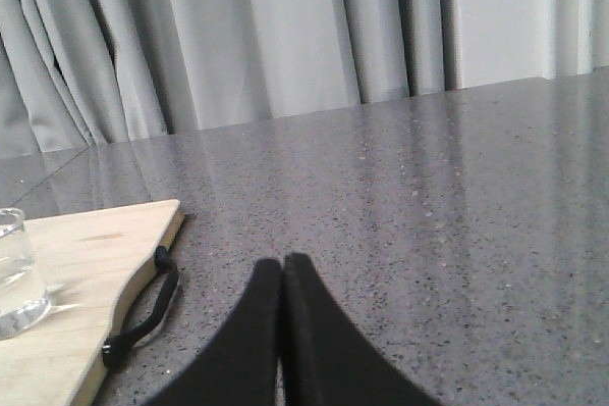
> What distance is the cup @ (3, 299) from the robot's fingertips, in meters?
About 0.232 meters.
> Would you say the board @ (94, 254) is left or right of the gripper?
Left.
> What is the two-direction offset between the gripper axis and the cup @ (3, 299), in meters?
0.157 meters left and 0.102 meters down.
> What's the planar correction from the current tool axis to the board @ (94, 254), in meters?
0.137 meters left and 0.123 meters down.
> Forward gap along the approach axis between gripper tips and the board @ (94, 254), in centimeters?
About 21.9 centimeters.
